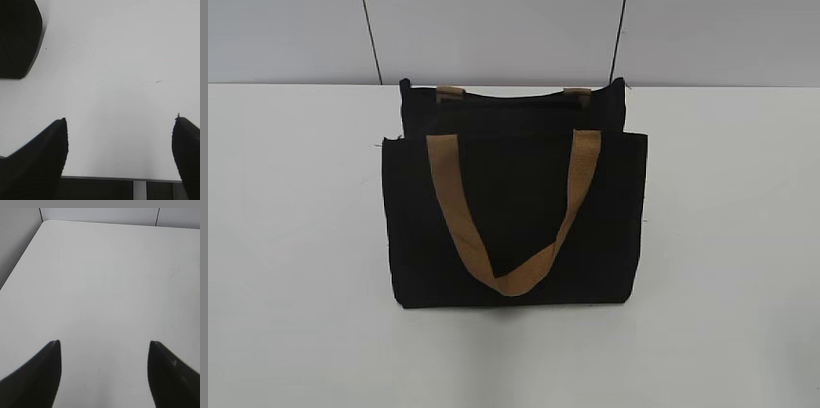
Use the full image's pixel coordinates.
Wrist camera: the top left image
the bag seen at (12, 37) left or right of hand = left
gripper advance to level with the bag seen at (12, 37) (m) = 0.234
